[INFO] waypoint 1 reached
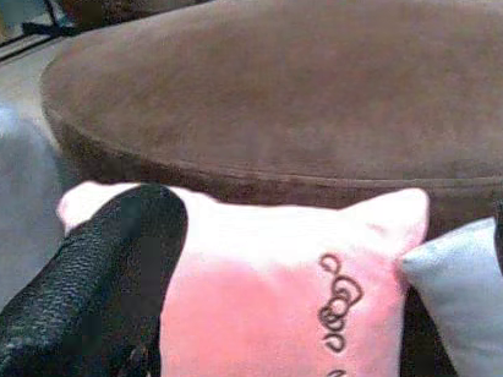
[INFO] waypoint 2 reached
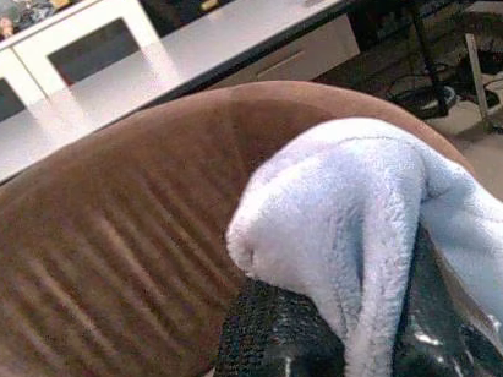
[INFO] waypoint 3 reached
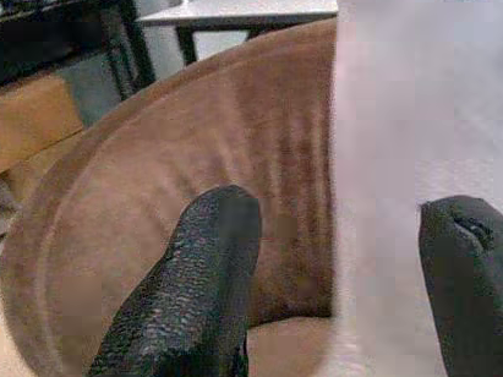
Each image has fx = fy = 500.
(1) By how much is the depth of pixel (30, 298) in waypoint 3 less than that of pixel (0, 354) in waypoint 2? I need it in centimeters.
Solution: 9.8 cm
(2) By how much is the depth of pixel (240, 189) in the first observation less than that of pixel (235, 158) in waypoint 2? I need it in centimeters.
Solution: 31.4 cm
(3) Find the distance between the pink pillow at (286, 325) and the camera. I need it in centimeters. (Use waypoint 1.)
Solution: 32.3 cm
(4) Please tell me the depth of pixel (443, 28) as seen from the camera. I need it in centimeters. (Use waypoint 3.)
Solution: 16.1 cm
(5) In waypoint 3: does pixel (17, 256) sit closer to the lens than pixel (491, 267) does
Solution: no
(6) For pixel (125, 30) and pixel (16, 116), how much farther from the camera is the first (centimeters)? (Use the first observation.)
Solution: 11.2 cm
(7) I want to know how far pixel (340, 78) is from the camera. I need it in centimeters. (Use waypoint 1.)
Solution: 41.2 cm
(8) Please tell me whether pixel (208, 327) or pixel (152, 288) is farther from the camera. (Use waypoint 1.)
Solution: pixel (208, 327)
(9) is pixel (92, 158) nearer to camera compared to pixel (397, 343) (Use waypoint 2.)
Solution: no
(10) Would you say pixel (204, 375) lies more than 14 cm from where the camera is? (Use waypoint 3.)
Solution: no
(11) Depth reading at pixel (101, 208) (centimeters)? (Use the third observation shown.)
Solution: 57.9 cm
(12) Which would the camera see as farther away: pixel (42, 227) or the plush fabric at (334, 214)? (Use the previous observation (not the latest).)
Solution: pixel (42, 227)
